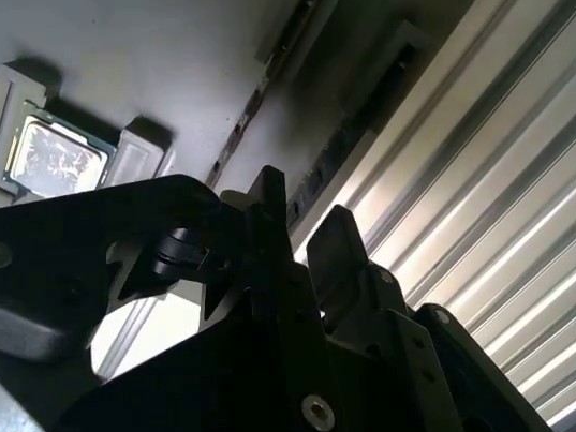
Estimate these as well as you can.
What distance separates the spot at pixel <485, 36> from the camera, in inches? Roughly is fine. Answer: That's 6 inches.
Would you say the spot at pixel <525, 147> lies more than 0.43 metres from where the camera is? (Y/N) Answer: N.
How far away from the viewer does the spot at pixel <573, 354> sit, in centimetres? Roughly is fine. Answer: Approximately 24 centimetres.
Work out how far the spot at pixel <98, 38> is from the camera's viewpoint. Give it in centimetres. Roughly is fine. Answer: I'd say 15 centimetres.
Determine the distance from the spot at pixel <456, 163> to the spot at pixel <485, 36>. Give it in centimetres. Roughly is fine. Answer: Approximately 5 centimetres.
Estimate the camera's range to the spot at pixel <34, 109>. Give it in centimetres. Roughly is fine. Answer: Close to 16 centimetres.
